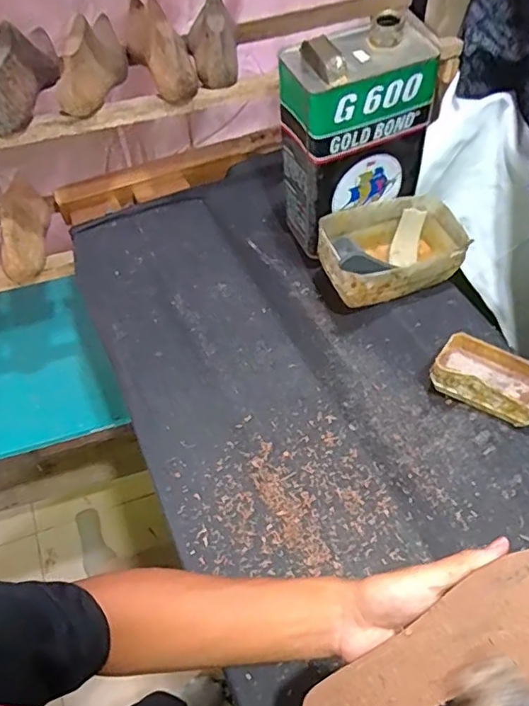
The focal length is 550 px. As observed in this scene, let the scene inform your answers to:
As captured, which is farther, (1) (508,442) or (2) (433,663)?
(1) (508,442)

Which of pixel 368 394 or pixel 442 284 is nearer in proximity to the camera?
pixel 368 394

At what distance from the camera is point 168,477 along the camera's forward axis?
589 mm

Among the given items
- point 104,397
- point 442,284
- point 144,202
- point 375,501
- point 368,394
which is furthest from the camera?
point 104,397

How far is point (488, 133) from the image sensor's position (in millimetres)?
899

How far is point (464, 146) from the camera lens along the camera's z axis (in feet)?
2.957

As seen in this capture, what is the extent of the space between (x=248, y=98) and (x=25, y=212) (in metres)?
0.630

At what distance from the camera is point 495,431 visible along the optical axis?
24.42 inches

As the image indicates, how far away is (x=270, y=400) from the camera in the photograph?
658mm

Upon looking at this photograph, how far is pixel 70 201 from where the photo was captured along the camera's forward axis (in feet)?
3.029

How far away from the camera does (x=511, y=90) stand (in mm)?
878

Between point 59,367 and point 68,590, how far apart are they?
73.7 cm

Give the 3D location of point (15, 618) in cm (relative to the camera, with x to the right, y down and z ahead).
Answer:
(-16.1, 17.3, 34.0)

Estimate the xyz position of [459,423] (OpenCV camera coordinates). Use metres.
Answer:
(0.228, 0.085, 0.639)

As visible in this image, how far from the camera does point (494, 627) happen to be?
32.5 centimetres

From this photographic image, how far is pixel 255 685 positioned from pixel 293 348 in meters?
0.397

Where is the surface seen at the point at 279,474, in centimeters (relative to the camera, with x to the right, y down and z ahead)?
(1.6, 13.6, 59.1)

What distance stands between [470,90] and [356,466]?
61.2 cm

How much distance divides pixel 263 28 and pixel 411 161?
1.207 ft

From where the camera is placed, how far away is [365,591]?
35.6cm

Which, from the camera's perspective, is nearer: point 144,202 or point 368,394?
point 368,394

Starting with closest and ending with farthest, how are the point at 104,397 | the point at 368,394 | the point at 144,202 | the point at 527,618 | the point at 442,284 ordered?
the point at 527,618, the point at 368,394, the point at 442,284, the point at 144,202, the point at 104,397

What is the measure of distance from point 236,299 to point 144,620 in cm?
47.9
